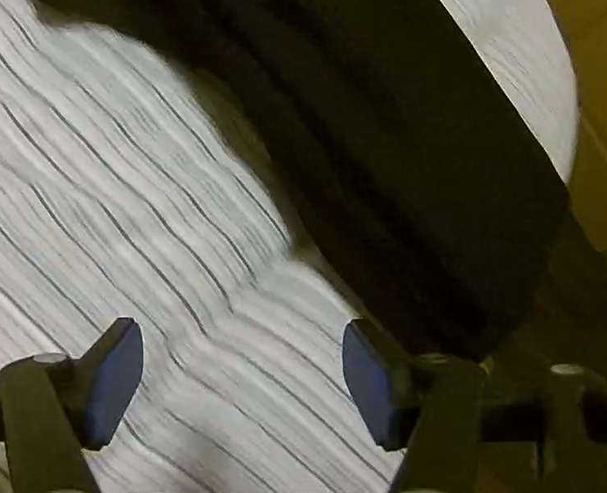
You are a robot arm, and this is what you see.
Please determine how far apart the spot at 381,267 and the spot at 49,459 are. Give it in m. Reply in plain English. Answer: distance from the spot at 381,267 to the spot at 49,459 is roughly 0.290 m
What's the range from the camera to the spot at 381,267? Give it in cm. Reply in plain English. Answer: The distance between the lens and the spot at 381,267 is 35.0 cm.
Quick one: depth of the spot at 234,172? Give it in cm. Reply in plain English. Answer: The spot at 234,172 sits 33.0 cm from the camera.
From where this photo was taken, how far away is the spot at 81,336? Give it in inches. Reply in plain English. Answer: From where the picture was taken, the spot at 81,336 is about 10.1 in away.
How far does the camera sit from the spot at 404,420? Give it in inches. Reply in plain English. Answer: The spot at 404,420 has a depth from the camera of 4.0 in.
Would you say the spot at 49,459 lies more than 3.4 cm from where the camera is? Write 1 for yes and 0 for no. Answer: 1
